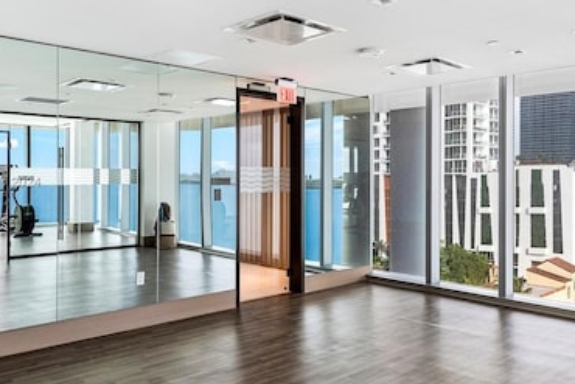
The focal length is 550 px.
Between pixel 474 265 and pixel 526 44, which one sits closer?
pixel 526 44

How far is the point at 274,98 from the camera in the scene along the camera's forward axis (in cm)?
758

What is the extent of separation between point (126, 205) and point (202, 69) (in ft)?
6.09

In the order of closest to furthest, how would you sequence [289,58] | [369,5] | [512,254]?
[369,5]
[289,58]
[512,254]

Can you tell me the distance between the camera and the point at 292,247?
827 cm

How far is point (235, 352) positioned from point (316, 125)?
4.04 metres

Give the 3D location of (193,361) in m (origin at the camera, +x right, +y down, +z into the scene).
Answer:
(-0.84, 1.54, 5.13)

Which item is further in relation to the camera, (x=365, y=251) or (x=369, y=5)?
(x=365, y=251)

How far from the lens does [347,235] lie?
8.89m

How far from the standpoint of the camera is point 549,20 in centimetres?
451

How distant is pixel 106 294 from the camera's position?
245 inches

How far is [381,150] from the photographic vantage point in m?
8.98

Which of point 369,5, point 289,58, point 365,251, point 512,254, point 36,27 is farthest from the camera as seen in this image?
point 365,251

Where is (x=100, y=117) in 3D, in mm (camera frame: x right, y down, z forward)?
(-2024, -818, 6214)

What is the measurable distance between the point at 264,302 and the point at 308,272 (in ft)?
3.45

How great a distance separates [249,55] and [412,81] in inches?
106

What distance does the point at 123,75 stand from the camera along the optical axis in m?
6.33

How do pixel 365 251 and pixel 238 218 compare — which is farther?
pixel 365 251

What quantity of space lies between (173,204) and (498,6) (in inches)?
172

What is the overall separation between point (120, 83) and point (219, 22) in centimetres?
202

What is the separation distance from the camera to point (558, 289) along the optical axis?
6753 mm

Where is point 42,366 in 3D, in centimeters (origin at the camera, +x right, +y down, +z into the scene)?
(-215, 154, 514)

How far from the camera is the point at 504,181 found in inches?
287
